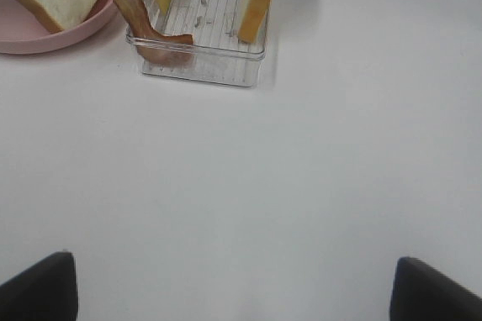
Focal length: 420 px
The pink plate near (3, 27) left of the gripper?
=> Yes.
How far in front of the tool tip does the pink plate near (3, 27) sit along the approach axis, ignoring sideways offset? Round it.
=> 15 in.
